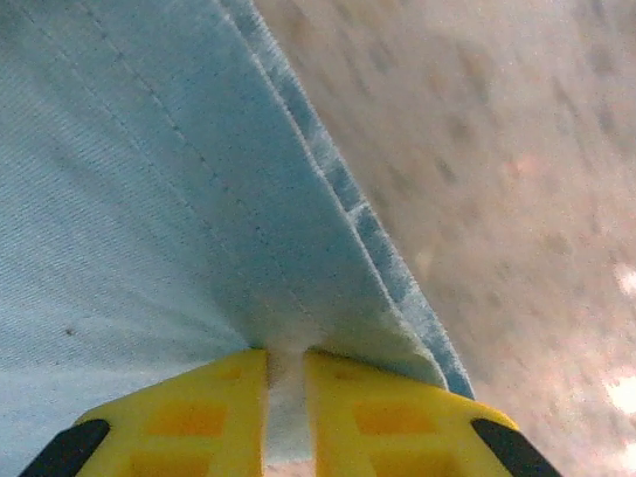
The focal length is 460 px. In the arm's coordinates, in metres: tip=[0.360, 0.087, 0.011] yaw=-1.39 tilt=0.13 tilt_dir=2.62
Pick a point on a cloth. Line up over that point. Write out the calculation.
Cloth: at (137, 208)
Going straight down, the gripper lands at: (287, 371)
Error right in the picture ~ -0.023 m
Error up in the picture ~ 0.040 m
Picture right, in the arm's axes = (cos(yaw), sin(yaw)) = (cos(-1.39), sin(-1.39)) = (0.180, -0.984)
Picture up, in the arm's axes = (-sin(yaw), cos(yaw)) = (0.984, 0.180)
Move = error right * picture right + error up * picture up = -0.023 * (0.180, -0.984) + 0.040 * (0.984, 0.180) = (0.035, 0.030) m
Target = tip + move = (0.360, 0.087) + (0.035, 0.030) = (0.395, 0.117) m
Length of the move = sqrt(0.035**2 + 0.030**2) = 0.046 m
Already lined up (within 0.02 m)? 0.046 >= 0.02, so no
